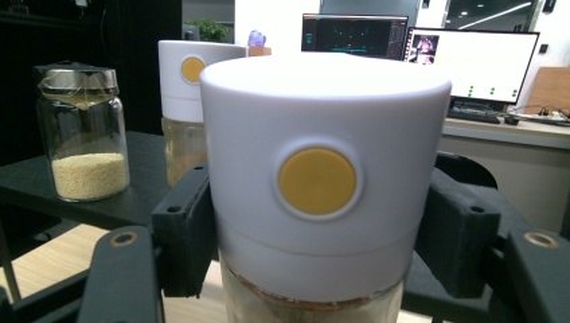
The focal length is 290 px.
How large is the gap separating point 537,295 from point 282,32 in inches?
190.84

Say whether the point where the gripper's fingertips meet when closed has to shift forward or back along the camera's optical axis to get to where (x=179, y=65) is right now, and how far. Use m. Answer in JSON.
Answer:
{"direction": "forward", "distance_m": 0.059}

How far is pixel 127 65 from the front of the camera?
1.427 metres

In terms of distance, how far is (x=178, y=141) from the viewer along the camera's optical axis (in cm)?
18.9

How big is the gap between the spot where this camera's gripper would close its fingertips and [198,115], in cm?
9.9

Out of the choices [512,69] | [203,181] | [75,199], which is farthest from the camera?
[512,69]

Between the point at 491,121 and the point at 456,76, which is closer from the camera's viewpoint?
the point at 491,121

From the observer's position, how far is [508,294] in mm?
62

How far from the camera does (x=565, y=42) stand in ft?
11.637

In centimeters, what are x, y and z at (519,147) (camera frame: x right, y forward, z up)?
(107.8, 132.3, 5.8)

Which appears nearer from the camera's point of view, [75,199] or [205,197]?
[205,197]

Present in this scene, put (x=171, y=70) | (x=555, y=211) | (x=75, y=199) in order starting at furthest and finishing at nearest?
(x=555, y=211) → (x=75, y=199) → (x=171, y=70)

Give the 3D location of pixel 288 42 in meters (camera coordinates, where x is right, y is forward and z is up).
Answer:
(0.069, 4.491, 1.814)

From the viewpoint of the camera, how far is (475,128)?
1.355m

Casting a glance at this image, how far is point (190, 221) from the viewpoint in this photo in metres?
0.069

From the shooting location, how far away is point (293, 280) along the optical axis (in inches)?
2.63

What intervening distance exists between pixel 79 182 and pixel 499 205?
1.241 ft

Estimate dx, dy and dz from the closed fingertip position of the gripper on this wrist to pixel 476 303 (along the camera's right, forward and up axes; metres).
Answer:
(0.100, 0.051, -0.074)

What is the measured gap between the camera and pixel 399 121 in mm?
54

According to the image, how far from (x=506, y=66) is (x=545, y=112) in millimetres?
413

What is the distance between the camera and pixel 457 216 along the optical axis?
0.223 ft

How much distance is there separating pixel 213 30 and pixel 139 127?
3419 millimetres

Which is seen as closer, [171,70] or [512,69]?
[171,70]

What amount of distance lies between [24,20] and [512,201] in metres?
2.213

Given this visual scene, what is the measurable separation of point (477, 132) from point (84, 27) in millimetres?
1872

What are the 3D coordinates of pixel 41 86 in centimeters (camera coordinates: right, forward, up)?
(-17.6, 21.0, 5.3)

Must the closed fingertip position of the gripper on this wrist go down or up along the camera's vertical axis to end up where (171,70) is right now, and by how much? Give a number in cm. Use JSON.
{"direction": "up", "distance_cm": 6.0}
